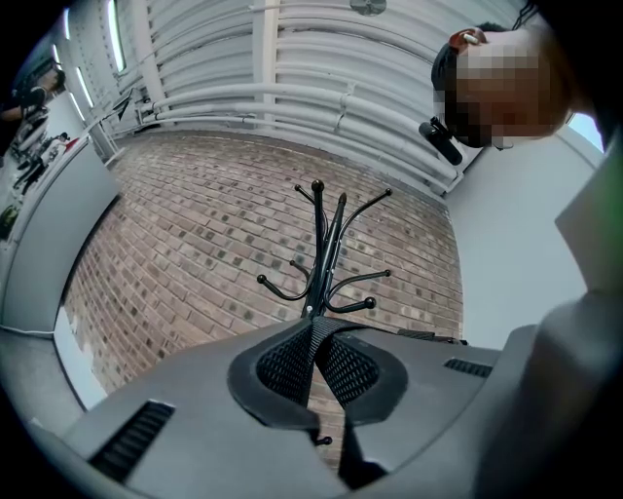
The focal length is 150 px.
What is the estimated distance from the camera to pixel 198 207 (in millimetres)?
687

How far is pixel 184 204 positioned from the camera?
68.4cm

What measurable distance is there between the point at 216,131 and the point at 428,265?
217.0cm

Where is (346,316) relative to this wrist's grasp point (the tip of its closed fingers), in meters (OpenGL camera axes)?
(0.134, -0.223, -0.449)

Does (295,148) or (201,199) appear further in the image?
(295,148)

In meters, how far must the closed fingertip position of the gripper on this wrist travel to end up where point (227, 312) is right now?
0.55

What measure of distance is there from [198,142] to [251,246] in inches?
51.85

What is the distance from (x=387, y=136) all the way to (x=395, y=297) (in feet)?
3.43

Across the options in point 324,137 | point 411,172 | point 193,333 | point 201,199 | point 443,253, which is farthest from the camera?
point 411,172

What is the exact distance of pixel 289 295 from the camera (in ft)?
1.85

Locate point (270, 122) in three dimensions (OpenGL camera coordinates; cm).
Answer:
(-33.6, 103.5, -96.5)

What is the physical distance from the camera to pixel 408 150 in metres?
0.82

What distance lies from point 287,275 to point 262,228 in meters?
0.26

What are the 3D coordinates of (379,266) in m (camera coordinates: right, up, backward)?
(0.334, -0.090, -0.681)

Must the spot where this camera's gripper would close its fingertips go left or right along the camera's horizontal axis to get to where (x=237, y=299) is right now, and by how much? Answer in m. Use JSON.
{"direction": "left", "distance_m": 0.300}

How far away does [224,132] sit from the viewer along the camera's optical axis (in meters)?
1.12

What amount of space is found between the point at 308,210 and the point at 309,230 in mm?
132

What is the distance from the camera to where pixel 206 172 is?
0.82 m

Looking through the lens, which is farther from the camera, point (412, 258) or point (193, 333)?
point (412, 258)

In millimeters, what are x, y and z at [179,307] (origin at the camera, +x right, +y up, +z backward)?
(-548, -247, -467)

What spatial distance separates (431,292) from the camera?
65.4 centimetres

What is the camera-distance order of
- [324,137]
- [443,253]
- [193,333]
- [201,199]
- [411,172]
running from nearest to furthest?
[193,333], [201,199], [443,253], [324,137], [411,172]

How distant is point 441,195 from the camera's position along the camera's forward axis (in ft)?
3.72

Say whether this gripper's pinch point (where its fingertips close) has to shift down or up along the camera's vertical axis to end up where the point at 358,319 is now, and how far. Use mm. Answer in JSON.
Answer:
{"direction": "down", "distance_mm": 240}

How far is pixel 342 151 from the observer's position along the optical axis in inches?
44.16

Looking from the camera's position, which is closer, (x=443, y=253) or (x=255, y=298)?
(x=255, y=298)

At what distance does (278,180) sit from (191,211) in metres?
0.54
